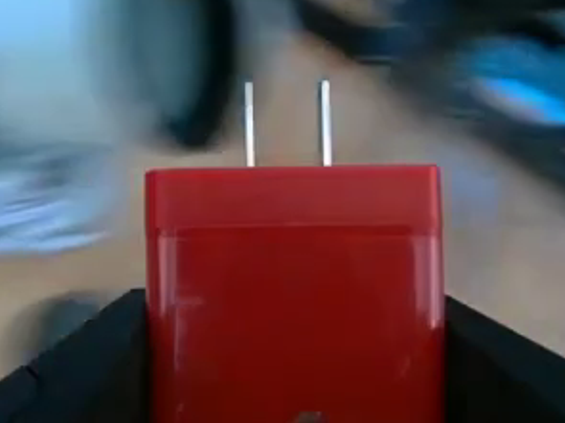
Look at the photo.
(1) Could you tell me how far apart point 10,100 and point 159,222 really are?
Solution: ~19.7 cm.
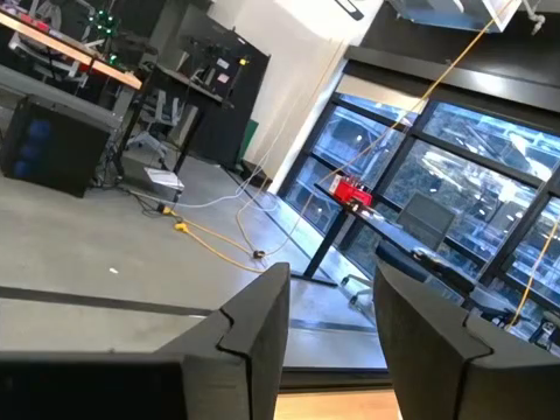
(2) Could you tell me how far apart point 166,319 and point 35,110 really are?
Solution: ~145.9 cm.
